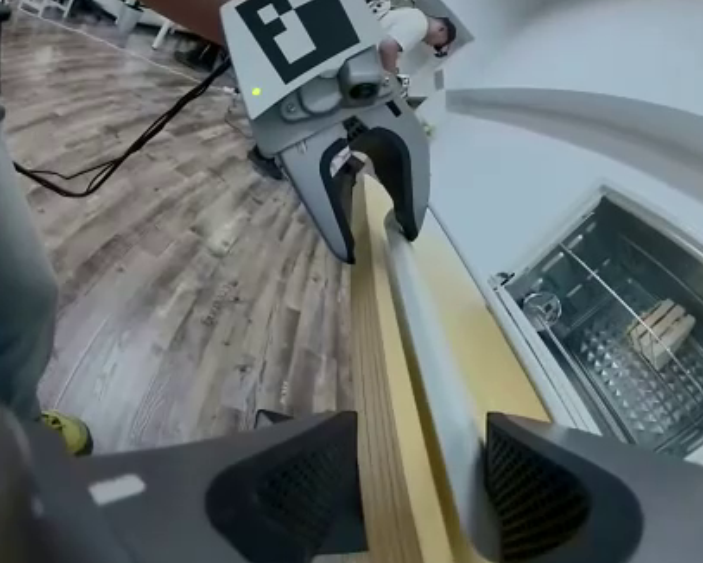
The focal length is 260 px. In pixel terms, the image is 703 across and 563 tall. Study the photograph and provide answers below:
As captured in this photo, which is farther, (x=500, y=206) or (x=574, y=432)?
(x=500, y=206)

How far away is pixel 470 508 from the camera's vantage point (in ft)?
0.23

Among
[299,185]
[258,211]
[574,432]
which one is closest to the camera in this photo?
[574,432]

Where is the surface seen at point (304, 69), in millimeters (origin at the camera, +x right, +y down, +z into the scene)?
(-31, -115, 125)

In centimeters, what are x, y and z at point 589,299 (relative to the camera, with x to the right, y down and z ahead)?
(45.5, 3.3, 37.0)

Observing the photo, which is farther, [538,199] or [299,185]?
[538,199]

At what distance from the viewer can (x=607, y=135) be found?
2.012 feet

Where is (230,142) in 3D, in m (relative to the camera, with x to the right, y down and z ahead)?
(-0.941, -1.024, 1.843)

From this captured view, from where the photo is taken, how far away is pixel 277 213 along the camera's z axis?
164.2 cm

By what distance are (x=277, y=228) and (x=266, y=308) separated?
60.4cm

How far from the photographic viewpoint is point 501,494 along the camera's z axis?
0.215 ft

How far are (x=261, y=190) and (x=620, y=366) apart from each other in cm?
190.7

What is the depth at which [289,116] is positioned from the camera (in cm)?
15.4

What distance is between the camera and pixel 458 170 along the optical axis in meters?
1.48

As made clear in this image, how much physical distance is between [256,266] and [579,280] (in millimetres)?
1212

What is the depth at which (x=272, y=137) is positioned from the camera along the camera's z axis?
0.16 m

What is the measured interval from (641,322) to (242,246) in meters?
1.40

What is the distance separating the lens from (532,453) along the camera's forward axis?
1.99 inches

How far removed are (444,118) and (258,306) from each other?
244.1cm

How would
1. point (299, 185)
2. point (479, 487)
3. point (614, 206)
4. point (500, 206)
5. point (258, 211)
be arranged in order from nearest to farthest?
point (479, 487)
point (299, 185)
point (614, 206)
point (500, 206)
point (258, 211)

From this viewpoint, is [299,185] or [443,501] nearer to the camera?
[443,501]

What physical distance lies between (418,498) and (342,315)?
1.27m

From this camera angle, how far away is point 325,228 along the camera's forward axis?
0.627ft
